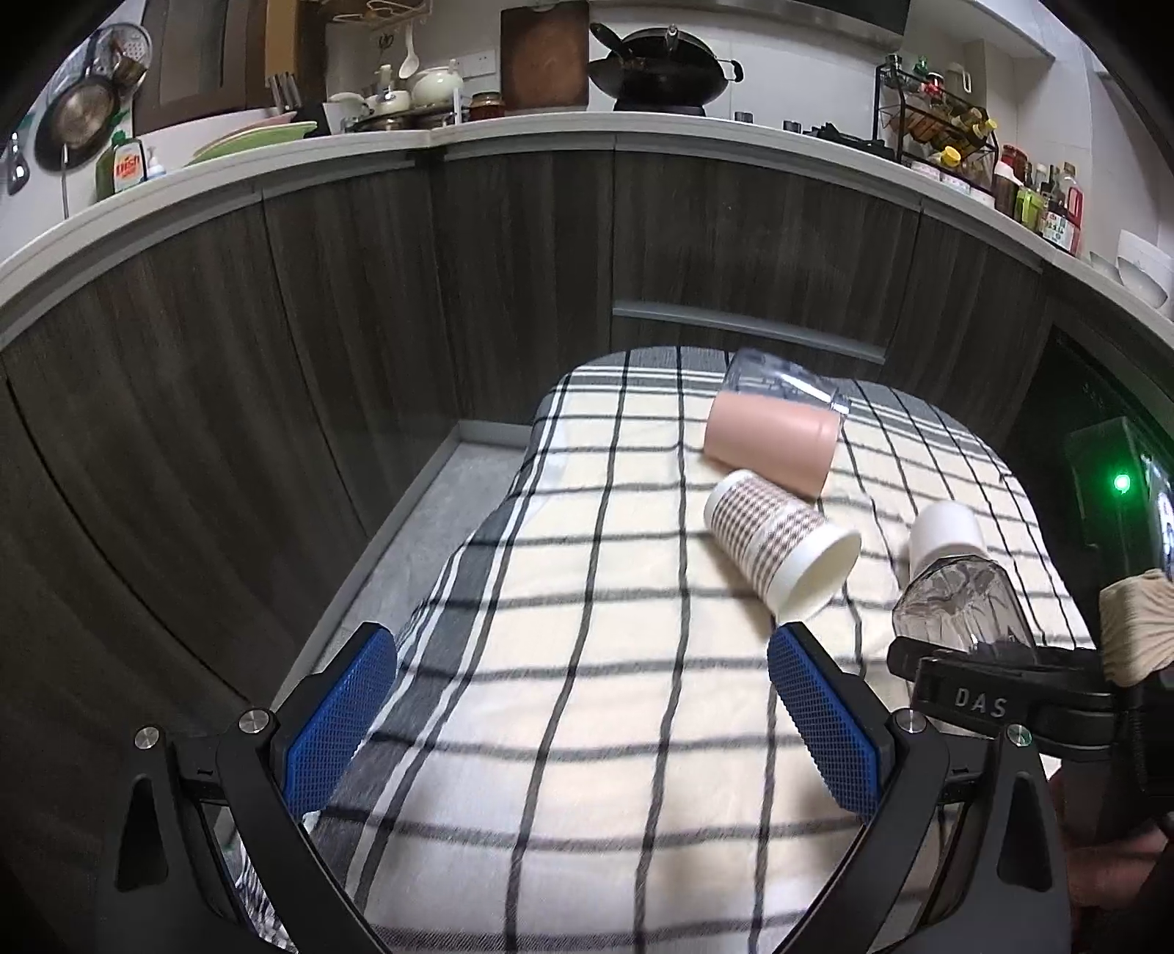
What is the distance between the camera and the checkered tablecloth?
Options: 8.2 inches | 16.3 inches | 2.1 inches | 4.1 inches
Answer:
8.2 inches
